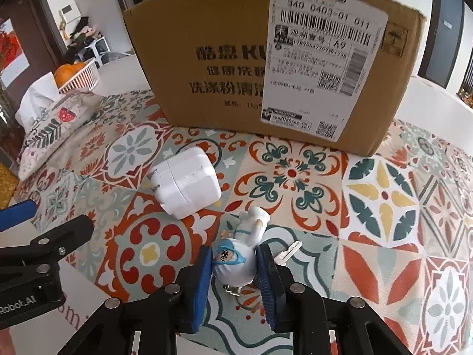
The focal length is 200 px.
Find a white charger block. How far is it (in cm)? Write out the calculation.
Position in the image: (184, 182)
Edge pixels: (156, 199), (213, 168)
Size in the image = sqrt((213 - 156)^2 + (199 - 168)^2) = 65 px
Actual size ≈ 4.3 cm
Distance = focal length * actual size / size in the image = 200 * 4.3 / 65 = 13.2 cm
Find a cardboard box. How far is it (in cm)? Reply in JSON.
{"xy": [198, 40], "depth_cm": 11.7}
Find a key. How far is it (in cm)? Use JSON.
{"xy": [284, 256], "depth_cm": 13.4}
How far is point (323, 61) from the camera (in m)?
0.11
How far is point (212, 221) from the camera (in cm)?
15.6
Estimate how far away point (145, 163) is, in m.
0.20
